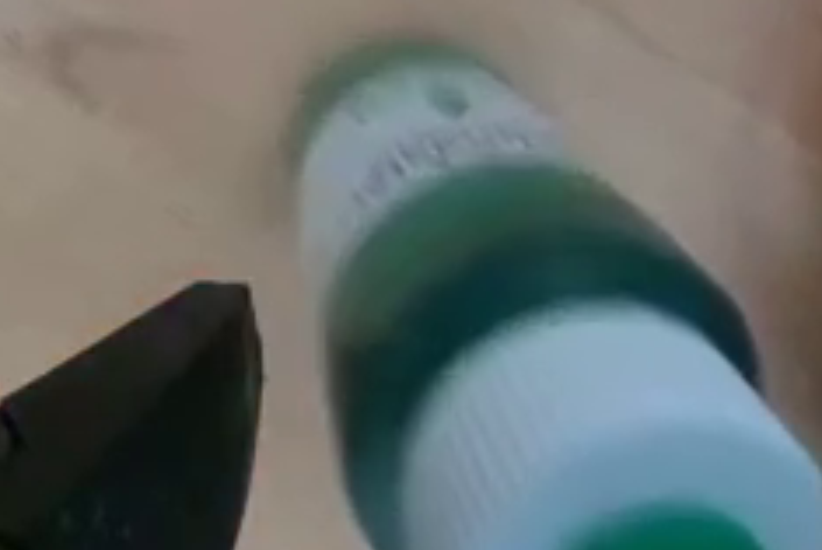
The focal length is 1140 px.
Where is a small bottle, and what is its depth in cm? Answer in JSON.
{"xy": [589, 488], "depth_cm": 7.0}
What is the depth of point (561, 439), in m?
0.072
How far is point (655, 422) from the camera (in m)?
0.071
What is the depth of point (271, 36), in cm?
15.5
